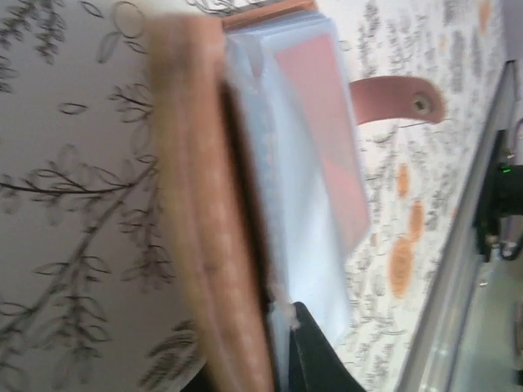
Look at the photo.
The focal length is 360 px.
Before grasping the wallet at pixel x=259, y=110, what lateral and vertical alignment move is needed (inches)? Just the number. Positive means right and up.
(-0.2, 2.0)
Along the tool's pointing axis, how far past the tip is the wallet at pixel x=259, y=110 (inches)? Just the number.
0.9
